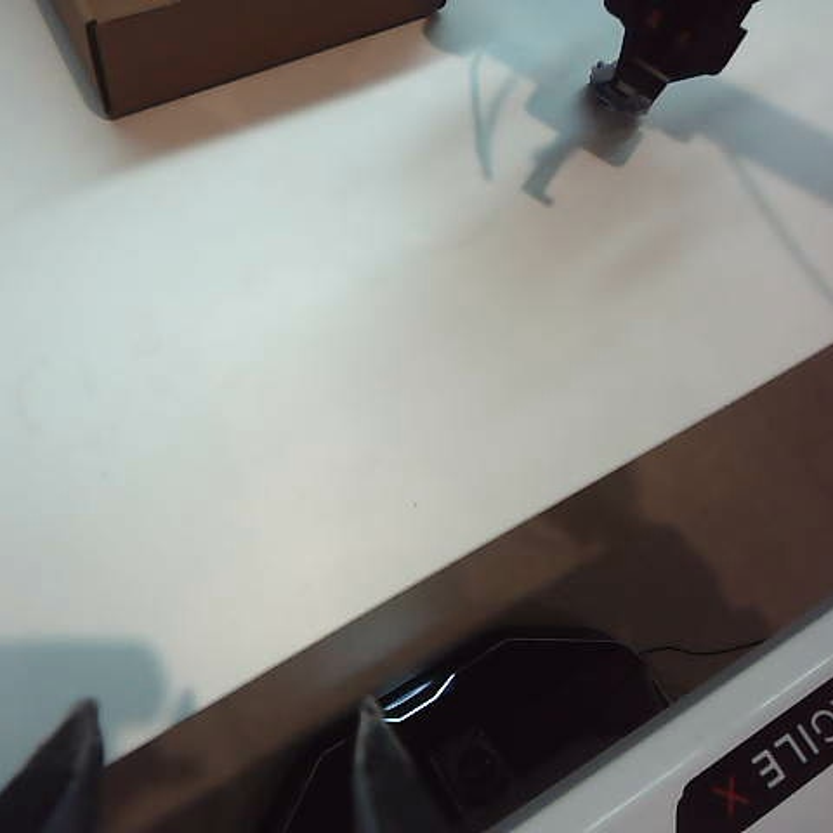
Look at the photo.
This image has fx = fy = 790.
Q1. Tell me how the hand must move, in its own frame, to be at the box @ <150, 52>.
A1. left by 2.7 inches, then up by 1.9 inches, then forward by 13.8 inches

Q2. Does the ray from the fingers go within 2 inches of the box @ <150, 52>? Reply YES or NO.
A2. NO

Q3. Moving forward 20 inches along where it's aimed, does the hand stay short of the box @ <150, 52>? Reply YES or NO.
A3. NO

